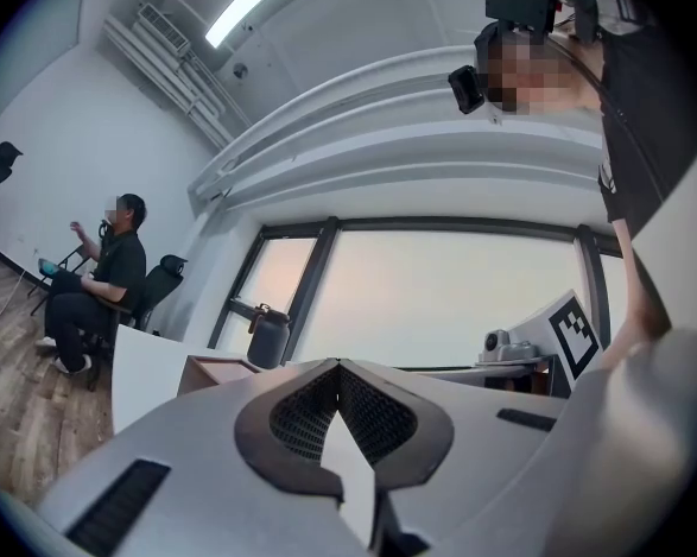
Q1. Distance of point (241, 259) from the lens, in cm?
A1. 164.5 cm

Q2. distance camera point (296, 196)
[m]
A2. 1.244 m

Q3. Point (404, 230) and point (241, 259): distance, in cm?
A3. 155.2 cm

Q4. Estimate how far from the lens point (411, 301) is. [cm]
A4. 97.7 cm

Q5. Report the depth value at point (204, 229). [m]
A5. 1.994 m

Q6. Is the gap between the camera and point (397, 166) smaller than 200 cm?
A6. yes

